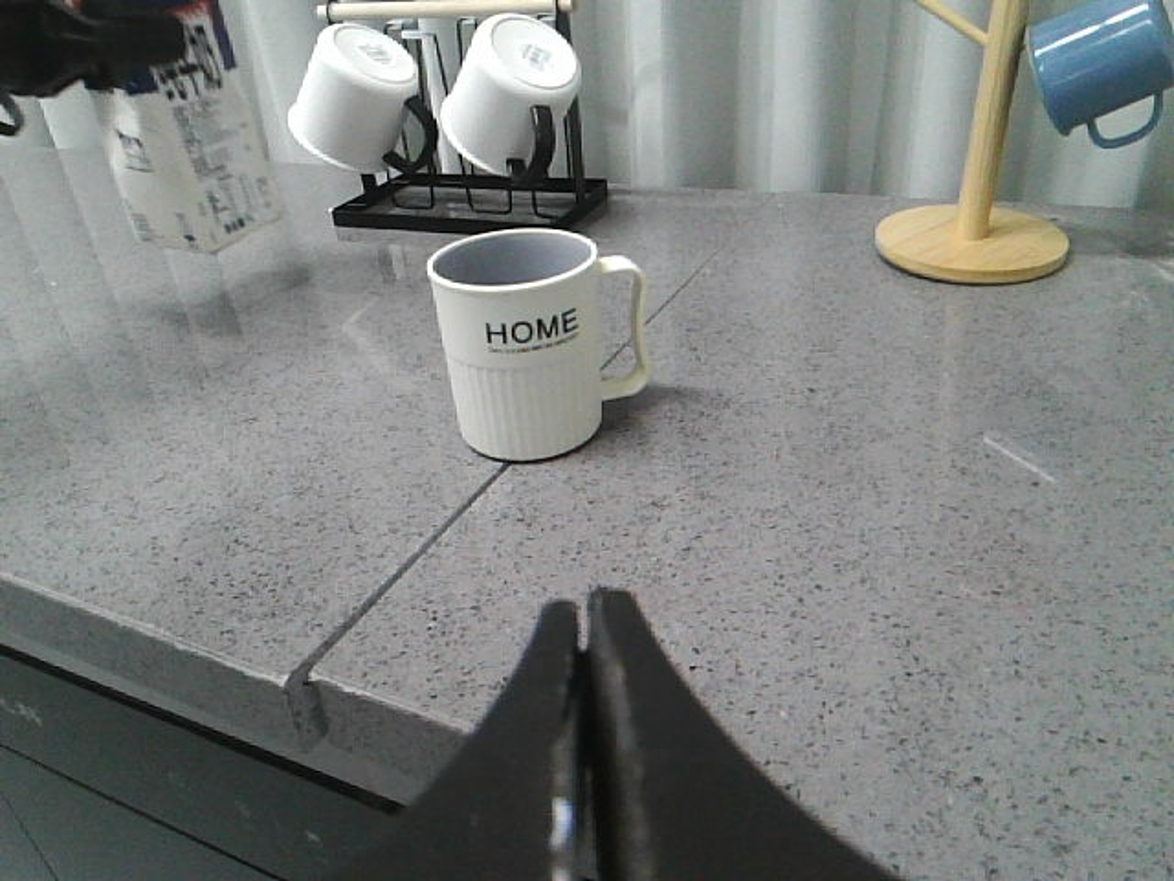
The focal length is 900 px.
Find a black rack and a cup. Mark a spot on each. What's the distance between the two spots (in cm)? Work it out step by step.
Black rack: pixel (430, 200), depth ~ 85.8 cm
Cup: pixel (516, 292), depth ~ 40.2 cm
Difference across the image ~ 18.9 cm
Depth difference = 85.8 - 40.2 = 45.6 cm
Distance = sqrt(difference across the image**2 + depth difference**2) = sqrt(18.9**2 + 45.6**2) = 49.4 cm
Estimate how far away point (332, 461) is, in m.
0.47
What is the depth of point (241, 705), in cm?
35.9
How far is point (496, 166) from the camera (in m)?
0.71
